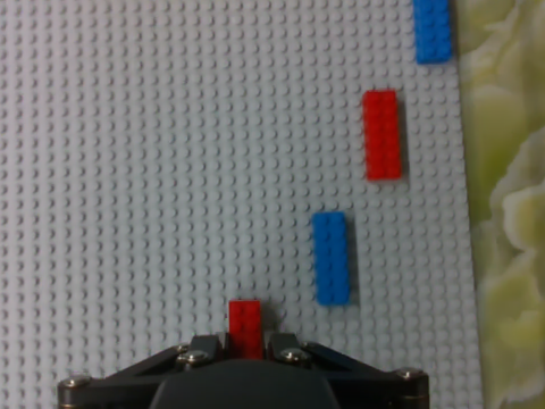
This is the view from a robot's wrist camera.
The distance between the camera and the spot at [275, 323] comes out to 0.271m.
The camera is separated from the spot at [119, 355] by 0.262m.
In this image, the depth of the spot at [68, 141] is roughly 0.268m.
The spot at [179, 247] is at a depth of 0.269m.
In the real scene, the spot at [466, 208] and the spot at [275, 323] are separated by 0.121m, point to point.
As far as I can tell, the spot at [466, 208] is 0.286m from the camera.
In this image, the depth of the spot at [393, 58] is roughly 0.287m.
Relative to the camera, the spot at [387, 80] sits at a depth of 0.287m.
